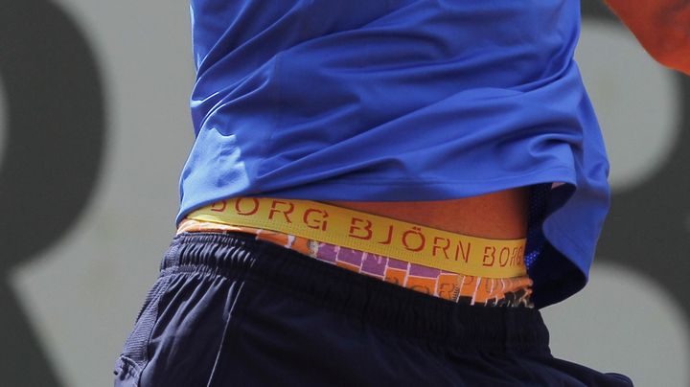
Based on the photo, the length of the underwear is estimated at 1 ft.
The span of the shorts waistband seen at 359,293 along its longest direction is 1 ft.
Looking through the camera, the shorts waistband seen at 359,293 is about 5 ft away.
